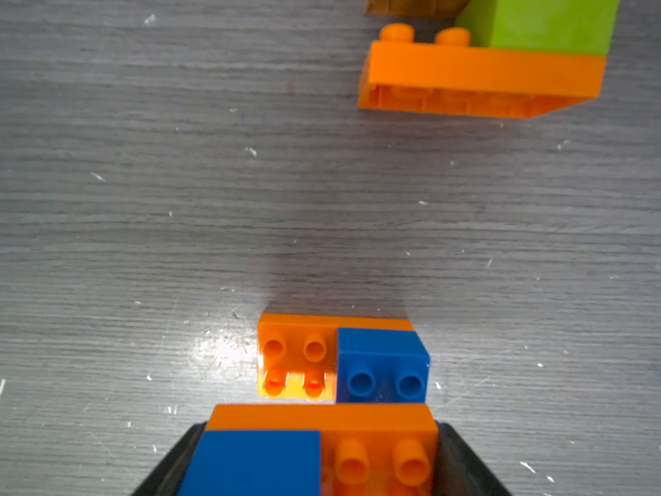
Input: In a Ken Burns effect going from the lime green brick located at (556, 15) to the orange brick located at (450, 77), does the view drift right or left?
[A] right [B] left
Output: B
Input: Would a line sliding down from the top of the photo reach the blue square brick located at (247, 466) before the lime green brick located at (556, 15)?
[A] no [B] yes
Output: A
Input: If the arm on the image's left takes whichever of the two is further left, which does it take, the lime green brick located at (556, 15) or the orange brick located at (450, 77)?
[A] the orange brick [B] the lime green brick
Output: A
